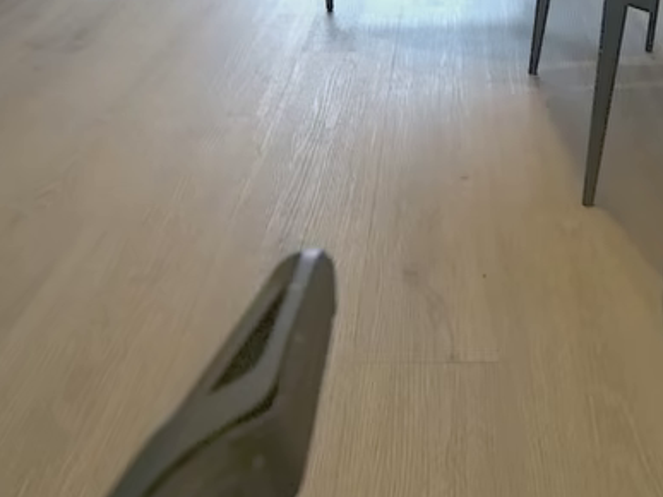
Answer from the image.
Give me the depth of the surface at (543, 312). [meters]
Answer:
I'd say 0.941 m.
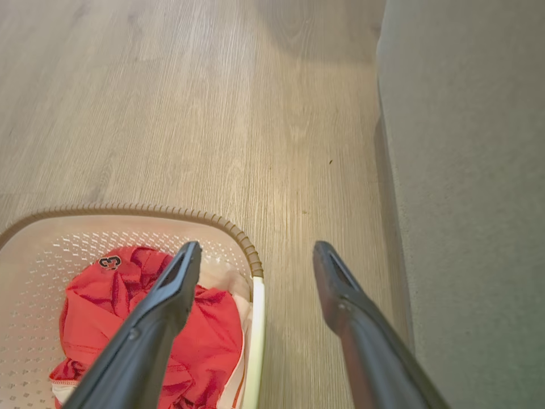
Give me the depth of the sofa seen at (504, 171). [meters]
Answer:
I'd say 0.154 m.
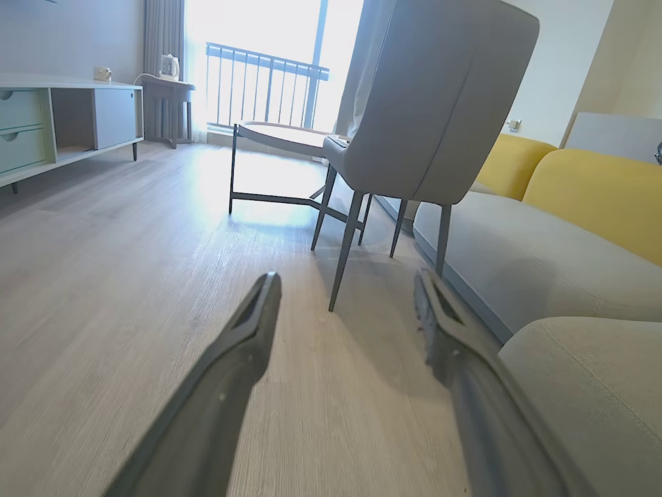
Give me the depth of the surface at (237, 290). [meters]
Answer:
I'd say 1.202 m.
